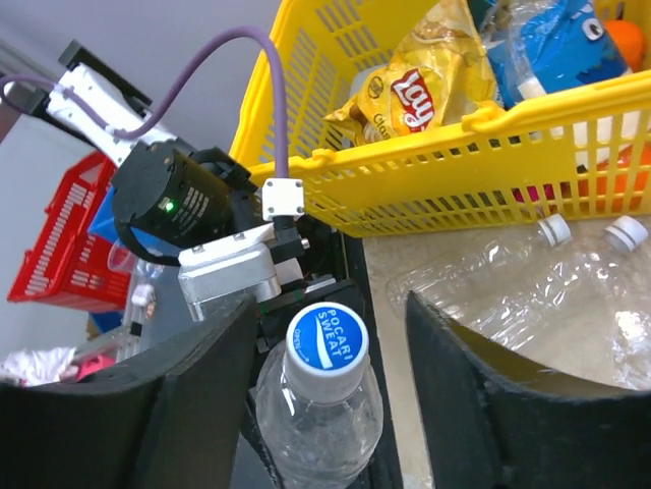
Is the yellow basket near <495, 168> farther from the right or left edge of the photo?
Left.

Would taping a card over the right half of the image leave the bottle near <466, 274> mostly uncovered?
No.

